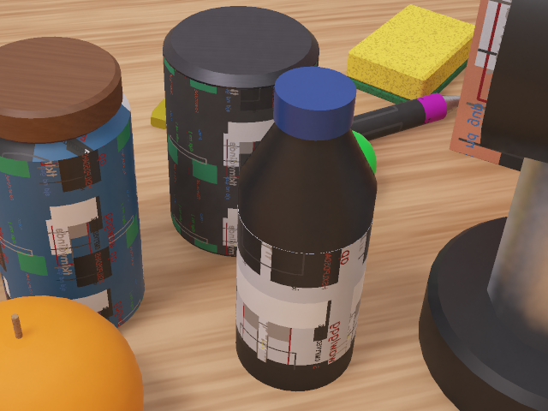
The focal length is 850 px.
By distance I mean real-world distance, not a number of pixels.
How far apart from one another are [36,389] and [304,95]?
0.453ft

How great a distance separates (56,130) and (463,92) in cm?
26.6

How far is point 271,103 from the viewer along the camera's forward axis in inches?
15.14

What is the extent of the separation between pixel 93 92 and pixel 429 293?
173 mm

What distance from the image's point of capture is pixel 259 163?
32.5 cm

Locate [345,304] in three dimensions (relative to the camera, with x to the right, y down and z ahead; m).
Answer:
(0.030, 0.041, 0.355)

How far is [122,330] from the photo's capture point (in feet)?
1.329

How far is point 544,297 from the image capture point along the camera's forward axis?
343 mm

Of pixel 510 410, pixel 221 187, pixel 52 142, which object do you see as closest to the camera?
pixel 52 142

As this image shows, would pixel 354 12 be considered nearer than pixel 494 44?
No

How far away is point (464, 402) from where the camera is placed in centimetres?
36.7

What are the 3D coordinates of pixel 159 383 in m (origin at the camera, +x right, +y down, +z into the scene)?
(-0.051, 0.079, 0.382)

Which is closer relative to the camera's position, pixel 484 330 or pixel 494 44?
pixel 484 330

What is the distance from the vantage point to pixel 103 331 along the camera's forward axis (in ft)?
1.040

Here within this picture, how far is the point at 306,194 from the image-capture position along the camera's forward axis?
1.037 ft

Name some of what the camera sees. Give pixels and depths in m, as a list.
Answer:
- bottle (303, 235): 0.321 m
- can (223, 110): 0.384 m

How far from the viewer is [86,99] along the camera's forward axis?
0.322 metres

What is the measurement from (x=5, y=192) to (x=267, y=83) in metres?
0.121
